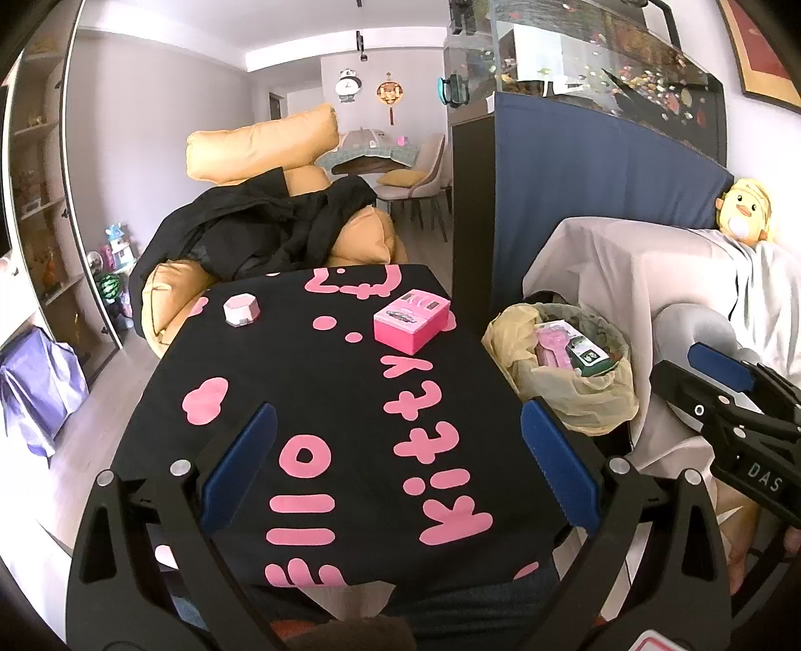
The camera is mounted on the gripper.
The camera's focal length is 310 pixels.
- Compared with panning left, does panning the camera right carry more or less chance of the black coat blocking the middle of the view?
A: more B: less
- B
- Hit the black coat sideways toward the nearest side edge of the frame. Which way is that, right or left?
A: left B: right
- A
